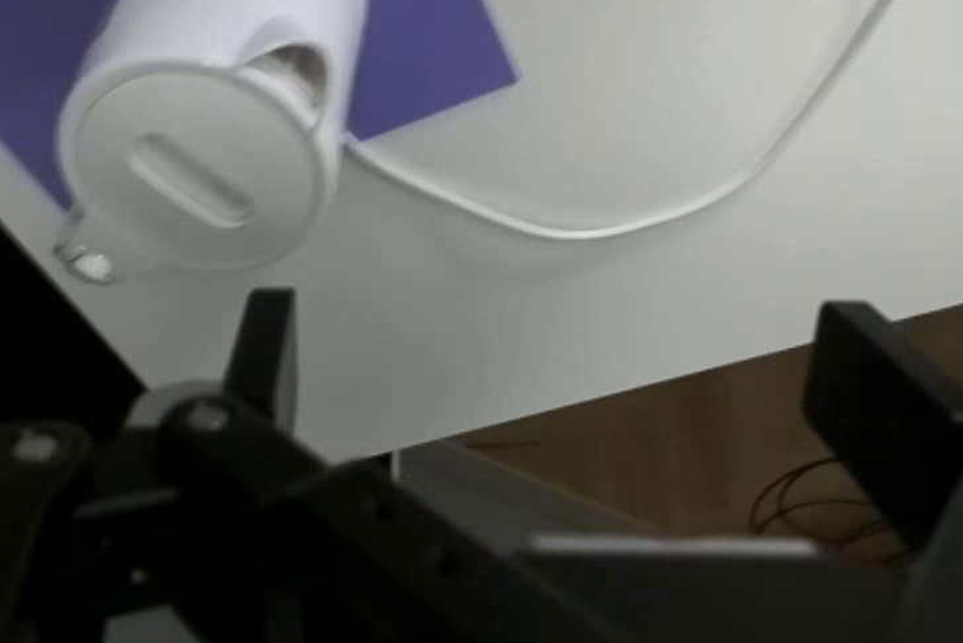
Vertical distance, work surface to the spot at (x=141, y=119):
7 in.
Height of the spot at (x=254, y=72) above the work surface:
7 in.
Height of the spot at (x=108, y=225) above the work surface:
7 in.
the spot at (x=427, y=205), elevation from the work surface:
0 in.
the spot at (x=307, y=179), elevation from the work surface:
7 in.
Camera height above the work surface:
21 in.
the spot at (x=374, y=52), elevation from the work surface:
0 in.
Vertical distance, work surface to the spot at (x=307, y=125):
7 in.
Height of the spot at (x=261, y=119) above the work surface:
7 in.
